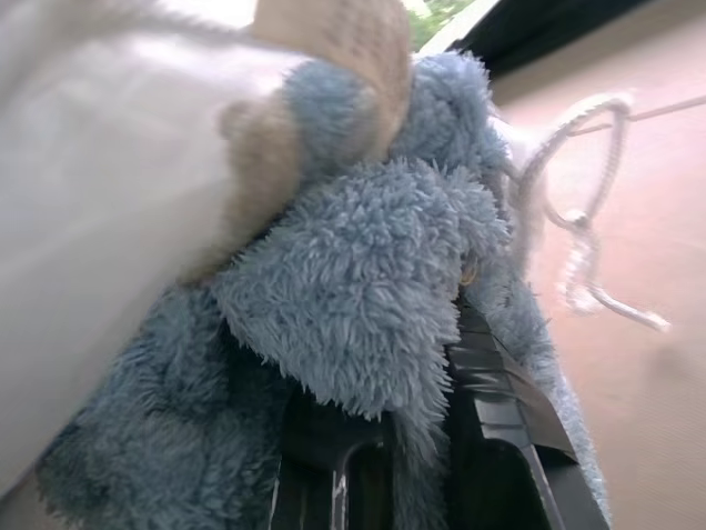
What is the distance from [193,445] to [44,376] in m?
0.033

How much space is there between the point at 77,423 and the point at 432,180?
0.242 ft

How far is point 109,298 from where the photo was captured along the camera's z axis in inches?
3.13

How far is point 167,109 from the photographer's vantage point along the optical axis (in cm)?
8.2

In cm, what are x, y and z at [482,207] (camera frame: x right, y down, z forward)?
(2.1, -0.9, 7.2)

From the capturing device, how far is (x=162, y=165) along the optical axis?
0.263 ft

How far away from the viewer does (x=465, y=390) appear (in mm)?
61

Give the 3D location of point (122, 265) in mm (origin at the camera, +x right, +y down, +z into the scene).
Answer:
(-42, 0, 80)

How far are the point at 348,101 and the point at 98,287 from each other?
56 mm

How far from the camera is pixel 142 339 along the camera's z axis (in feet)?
0.251

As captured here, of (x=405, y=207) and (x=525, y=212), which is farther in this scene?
(x=525, y=212)

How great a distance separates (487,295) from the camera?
0.081 meters

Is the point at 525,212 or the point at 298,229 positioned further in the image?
the point at 525,212

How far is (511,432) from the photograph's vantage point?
0.188ft

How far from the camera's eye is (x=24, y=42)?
0.306 feet

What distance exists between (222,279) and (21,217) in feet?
0.150

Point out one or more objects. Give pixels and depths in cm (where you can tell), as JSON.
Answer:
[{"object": "towel", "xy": [364, 298], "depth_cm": 5.8}, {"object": "white drawstring cord", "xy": [575, 221]}]
